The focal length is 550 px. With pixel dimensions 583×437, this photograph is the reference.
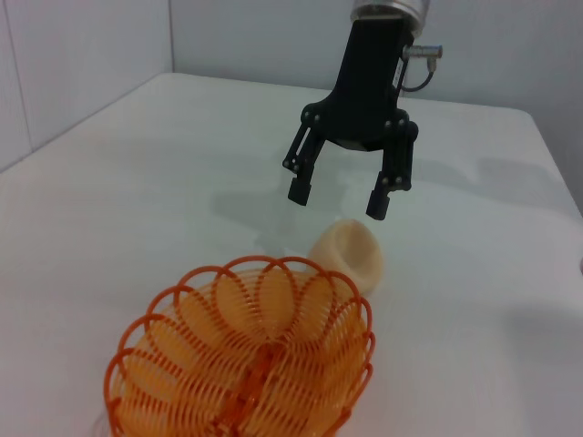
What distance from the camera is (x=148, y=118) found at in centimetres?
74.2

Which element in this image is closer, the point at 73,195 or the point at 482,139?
the point at 73,195

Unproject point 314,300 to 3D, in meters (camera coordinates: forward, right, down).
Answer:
(0.365, 0.019, 0.053)

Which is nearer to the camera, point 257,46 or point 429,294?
point 429,294

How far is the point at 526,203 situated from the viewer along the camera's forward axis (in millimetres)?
587

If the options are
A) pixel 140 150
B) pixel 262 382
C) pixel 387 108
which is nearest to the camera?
pixel 262 382

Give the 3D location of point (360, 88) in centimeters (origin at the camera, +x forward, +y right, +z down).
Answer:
(40.4, 5.4, -9.6)

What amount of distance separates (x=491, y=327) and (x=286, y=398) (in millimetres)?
180

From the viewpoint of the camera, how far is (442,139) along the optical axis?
0.74 m

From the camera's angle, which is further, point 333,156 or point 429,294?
point 333,156

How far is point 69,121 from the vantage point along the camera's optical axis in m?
0.68

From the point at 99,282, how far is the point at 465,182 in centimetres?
40.5

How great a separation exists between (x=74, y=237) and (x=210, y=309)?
0.627 ft

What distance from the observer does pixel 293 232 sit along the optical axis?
508 millimetres

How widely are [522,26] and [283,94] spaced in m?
0.36

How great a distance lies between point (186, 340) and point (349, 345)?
0.317 feet

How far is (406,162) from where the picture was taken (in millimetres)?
396

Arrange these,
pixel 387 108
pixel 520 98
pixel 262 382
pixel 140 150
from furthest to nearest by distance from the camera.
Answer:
pixel 520 98
pixel 140 150
pixel 387 108
pixel 262 382

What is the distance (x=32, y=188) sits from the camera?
1.811 ft

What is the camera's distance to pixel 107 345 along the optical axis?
0.37 m

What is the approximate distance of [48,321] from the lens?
1.267 feet

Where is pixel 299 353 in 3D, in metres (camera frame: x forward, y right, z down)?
(0.343, 0.008, 0.082)

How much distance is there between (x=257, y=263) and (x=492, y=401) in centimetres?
17.5
